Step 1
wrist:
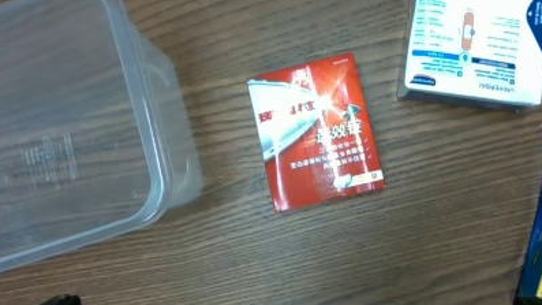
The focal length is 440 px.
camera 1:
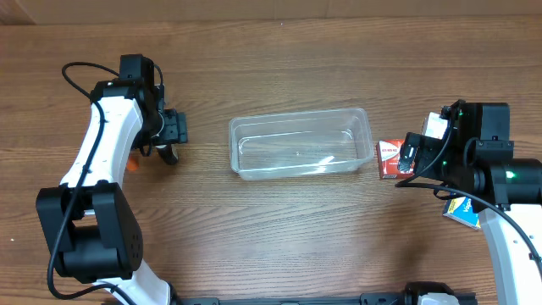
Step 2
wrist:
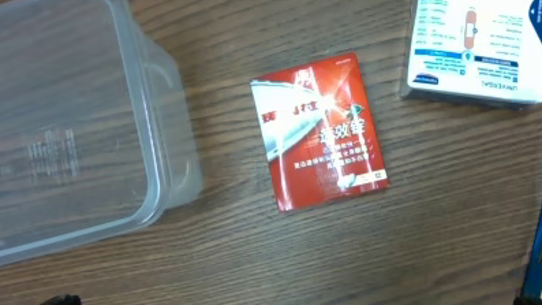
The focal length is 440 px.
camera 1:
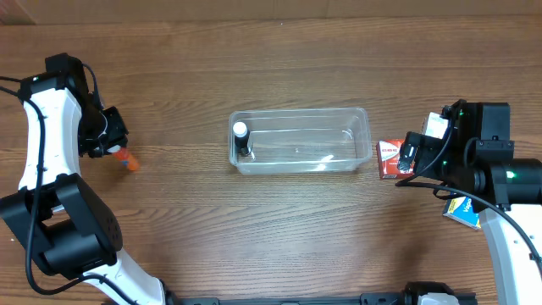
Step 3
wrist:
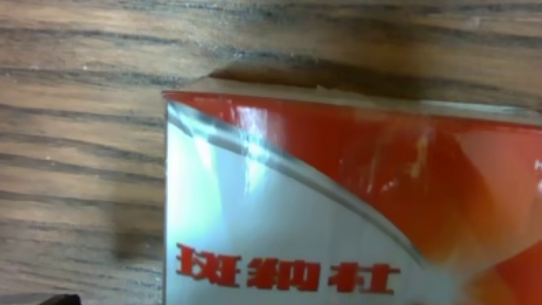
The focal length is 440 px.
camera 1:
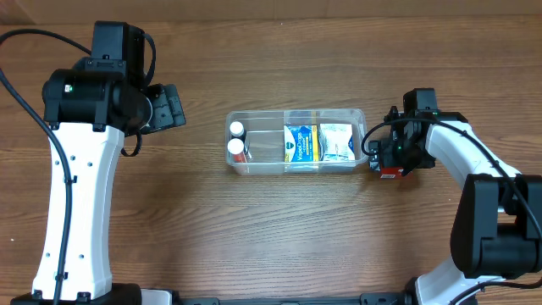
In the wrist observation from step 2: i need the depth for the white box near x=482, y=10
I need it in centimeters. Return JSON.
{"estimate_cm": 25.8}
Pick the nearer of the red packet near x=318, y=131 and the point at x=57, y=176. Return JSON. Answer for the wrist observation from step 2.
{"estimate": "red packet near x=318, y=131"}
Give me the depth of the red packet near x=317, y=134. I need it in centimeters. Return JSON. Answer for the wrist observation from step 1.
{"estimate_cm": 27.4}
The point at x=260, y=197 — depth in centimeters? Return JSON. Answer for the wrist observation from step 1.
{"estimate_cm": 30.9}
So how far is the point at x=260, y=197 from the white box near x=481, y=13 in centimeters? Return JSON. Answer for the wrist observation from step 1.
{"estimate_cm": 18.2}
